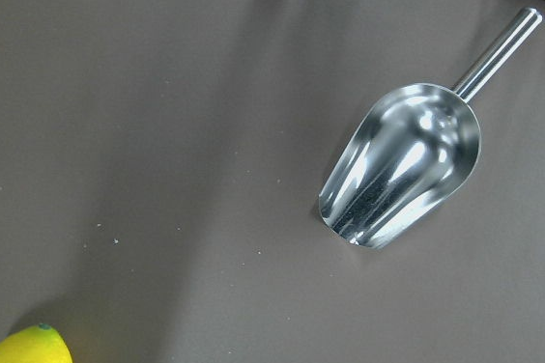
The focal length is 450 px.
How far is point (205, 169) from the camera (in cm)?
37.9
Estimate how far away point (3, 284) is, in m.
0.358
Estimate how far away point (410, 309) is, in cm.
39.3
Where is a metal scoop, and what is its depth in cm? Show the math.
Pixel: (400, 164)
Edges: (405, 86), (474, 167)
Span in pixels = sqrt((474 - 405)^2 + (167 - 86)^2) = 106 px
Physical span: about 8.7 cm
Depth = focal length * physical span / span in pixels = 450 * 8.7 / 106 = 36.9 cm
